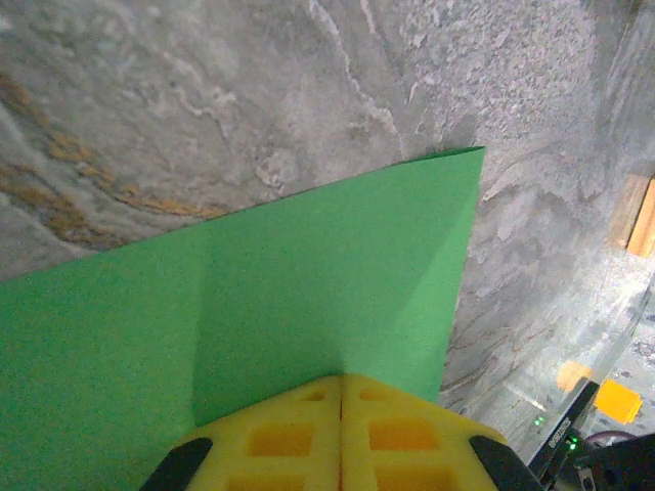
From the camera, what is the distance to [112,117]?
0.043m

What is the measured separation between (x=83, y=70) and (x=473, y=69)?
0.074m

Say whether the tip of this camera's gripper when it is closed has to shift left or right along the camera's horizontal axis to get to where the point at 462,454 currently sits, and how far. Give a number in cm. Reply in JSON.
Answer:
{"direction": "right", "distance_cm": 1.8}

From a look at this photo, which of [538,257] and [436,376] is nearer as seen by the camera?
[436,376]

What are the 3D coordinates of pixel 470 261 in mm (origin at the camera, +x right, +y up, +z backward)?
(40, -4, -118)

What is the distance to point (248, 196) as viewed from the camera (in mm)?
58

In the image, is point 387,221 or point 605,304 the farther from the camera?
point 605,304

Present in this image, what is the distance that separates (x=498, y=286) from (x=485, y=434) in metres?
0.087

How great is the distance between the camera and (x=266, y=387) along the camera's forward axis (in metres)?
0.076

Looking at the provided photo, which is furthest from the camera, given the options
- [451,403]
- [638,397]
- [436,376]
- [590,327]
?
[638,397]

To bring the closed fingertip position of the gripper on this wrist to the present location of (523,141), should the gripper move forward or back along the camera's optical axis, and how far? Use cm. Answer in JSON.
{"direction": "forward", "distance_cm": 2.1}

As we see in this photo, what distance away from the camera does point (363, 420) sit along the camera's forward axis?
0.069 m

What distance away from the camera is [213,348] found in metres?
0.064

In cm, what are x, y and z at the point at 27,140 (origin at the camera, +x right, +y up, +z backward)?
(-3.0, 1.0, -3.9)

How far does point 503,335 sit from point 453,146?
0.105m

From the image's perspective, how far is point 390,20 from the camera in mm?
64

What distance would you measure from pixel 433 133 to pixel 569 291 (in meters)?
0.182

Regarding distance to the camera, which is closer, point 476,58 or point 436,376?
point 476,58

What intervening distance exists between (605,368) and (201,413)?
0.569 m

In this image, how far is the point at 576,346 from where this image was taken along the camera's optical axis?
30.2 cm

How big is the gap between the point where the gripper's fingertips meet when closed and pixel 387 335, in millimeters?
19

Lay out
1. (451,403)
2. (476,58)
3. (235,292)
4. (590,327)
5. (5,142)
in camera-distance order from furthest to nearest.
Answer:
(590,327)
(451,403)
(476,58)
(235,292)
(5,142)

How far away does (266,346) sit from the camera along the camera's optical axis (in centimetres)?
7.2

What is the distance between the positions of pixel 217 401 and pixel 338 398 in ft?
0.074

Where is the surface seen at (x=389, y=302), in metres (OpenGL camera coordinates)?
(0.013, -0.013, -0.093)

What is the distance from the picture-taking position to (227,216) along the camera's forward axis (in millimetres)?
57

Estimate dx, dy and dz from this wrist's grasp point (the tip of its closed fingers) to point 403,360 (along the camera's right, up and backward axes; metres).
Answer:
(0.018, 0.004, -0.016)
